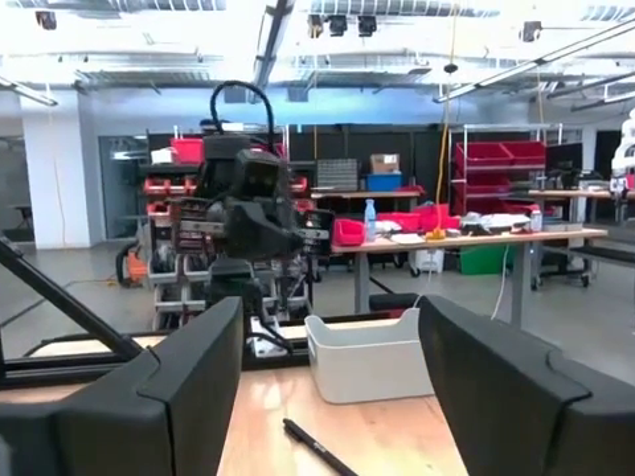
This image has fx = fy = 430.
> How far to go forward till I'm level with the black pen? (in centimetres) Roughly is fine. Return JSON.
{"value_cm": 29}
> Using the camera on my hand, how far up or down is the black pen from where I point? (in centimetres) Roughly is fine. Return JSON. Count down as positive.
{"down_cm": 32}
